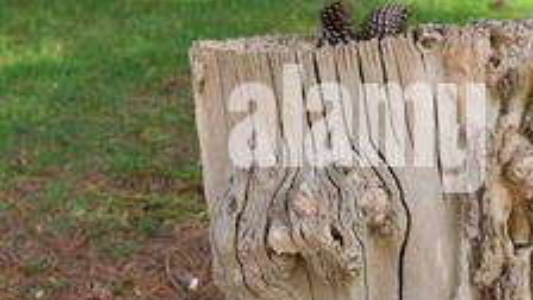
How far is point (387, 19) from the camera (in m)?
3.094
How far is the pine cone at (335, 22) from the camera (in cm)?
315.2
